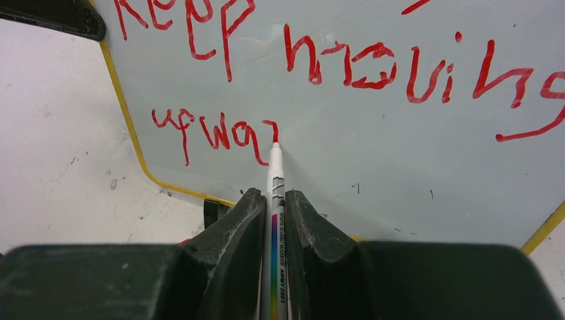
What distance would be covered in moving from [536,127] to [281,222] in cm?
13.1

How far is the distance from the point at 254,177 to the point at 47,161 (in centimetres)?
25.7

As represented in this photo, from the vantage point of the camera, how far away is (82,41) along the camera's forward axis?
393 mm

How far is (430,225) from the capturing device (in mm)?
193

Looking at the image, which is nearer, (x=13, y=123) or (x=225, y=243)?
(x=225, y=243)

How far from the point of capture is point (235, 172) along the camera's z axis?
227 mm

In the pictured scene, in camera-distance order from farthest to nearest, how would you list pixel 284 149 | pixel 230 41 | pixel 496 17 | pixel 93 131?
pixel 93 131, pixel 284 149, pixel 230 41, pixel 496 17

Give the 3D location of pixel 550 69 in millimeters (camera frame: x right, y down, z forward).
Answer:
(117, -39, 123)

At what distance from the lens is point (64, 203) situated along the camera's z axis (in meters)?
0.293

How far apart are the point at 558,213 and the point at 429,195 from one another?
2.57 inches

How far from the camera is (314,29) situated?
145 mm

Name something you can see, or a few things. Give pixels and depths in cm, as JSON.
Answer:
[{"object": "marker", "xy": [276, 175], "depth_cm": 16.0}, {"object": "whiteboard", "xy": [373, 174], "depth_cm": 18.5}]

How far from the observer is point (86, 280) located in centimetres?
2.9

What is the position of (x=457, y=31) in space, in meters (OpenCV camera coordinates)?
(0.078, -0.057, 0.126)

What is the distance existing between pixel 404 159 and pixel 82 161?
321 mm

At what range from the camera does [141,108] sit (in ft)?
0.722

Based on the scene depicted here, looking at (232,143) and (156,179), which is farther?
(156,179)

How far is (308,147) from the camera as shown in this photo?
0.189 meters
